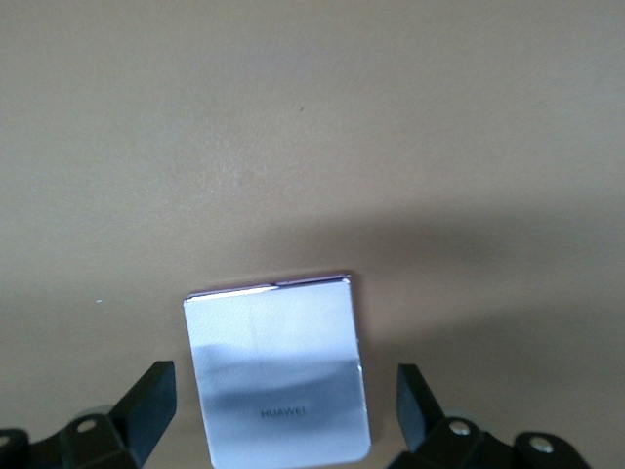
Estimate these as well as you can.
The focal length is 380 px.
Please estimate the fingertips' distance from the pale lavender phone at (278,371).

It measures 0.006 metres.

